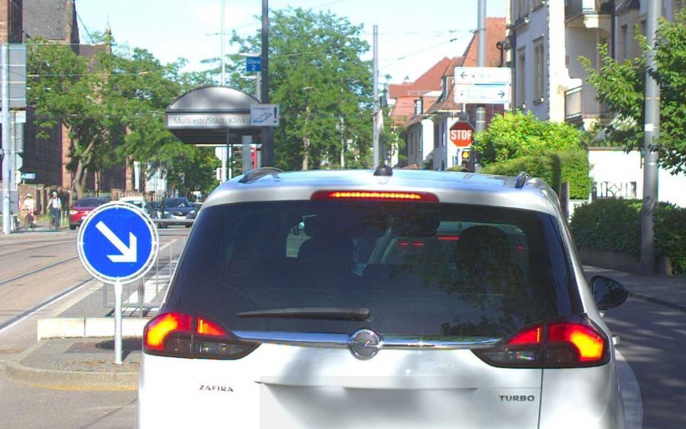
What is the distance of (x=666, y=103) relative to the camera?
34525 millimetres

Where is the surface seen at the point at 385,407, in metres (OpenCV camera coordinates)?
(0.15, 0.65, 6.26)

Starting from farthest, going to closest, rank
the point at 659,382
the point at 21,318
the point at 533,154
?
the point at 533,154
the point at 21,318
the point at 659,382

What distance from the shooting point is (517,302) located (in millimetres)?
6296

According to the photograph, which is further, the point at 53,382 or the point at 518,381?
the point at 53,382

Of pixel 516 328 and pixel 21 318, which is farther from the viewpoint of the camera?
pixel 21 318

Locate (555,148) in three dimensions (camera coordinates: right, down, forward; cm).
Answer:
(655, -203, 5686)

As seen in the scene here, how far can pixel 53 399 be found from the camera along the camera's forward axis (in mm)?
13680

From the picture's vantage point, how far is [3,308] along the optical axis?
2498 centimetres

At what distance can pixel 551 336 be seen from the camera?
248 inches

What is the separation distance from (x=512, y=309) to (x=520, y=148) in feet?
166

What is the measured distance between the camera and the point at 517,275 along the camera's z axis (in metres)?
6.25

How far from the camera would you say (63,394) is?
1466 cm

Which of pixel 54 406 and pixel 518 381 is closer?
pixel 518 381

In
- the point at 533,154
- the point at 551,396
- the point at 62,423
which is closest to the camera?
the point at 551,396

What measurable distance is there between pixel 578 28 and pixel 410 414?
2422 inches

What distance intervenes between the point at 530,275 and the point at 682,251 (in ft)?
93.7

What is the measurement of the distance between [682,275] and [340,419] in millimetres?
28399

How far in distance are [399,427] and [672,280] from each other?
26.7 meters

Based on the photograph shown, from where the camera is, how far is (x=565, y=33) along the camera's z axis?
221 feet

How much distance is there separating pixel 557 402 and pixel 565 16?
61766 millimetres

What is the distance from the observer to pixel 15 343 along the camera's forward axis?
1899cm

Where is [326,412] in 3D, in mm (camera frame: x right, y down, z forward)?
(-59, 679, 6376)
